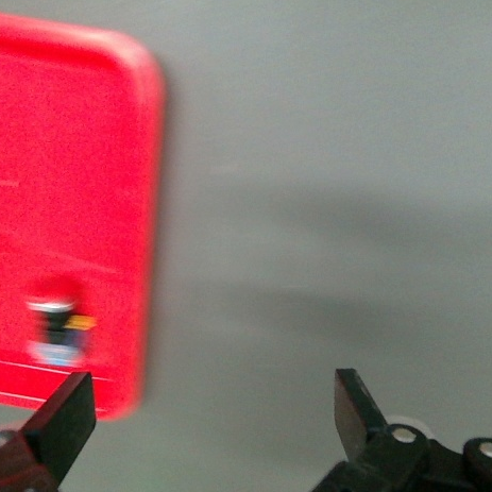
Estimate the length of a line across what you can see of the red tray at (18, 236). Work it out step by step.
Physical size ≈ 33.4 cm
Edges: (7, 405), (34, 19)
Apparent size = √((34 − 7)² + (405 − 19)²) = 387 px
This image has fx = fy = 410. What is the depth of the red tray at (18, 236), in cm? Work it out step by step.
Distance = focal length × physical size / apparent size = 410 × 33.4 / 387 = 35.4 cm
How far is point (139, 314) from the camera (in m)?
0.367
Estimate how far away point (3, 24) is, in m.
0.290
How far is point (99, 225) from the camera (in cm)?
34.5
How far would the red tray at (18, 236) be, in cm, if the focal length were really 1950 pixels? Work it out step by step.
Distance = focal length × physical size / apparent size = 1950 × 33.4 / 387 = 168.3 cm
